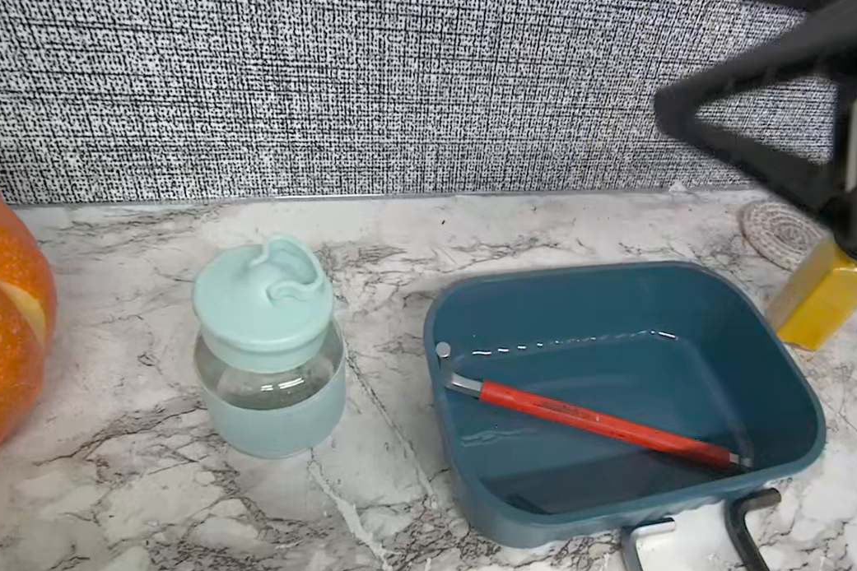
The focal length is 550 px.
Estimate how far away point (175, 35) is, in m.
0.396
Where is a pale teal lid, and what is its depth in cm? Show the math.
Position in the image: (263, 293)
Opposite edges: (201, 329), (329, 285)
Apparent span = sqrt((329 - 201)**2 + (329 - 285)**2) = 135 px
True span ~ 6.2 cm
Depth = focal length * true span / apparent span = 550 * 6.2 / 135 = 25.3 cm
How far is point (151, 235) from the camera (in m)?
0.416
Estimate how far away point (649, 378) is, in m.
0.413
